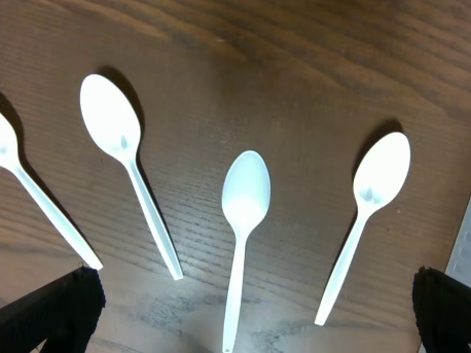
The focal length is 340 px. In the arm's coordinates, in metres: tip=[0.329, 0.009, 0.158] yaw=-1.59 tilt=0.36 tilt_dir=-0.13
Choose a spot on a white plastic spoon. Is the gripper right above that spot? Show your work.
White plastic spoon: pixel (247, 186)
Going straight down, the gripper lands at: (243, 191)
Gap right in the image ~ 0.003 m
Gap up in the image ~ 0.003 m
Image right, in the arm's axes = (cos(yaw), sin(yaw)) = (cos(-1.59), sin(-1.59)) = (-0.019, -1.000)
Image up, in the arm's axes = (-sin(yaw), cos(yaw)) = (1.000, -0.019)
Move = gap right * image right + gap up * image up = 0.003 * (-0.019, -1.000) + 0.003 * (1.000, -0.019) = (0.003, -0.003) m
New position = tip + move = (0.329, 0.009) + (0.003, -0.003) = (0.332, 0.006) m
Distance to move = sqrt(0.003**2 + (-0.003)**2) = 0.004 m
Lined up (within 0.02 m)? 0.004 < 0.02, so yes
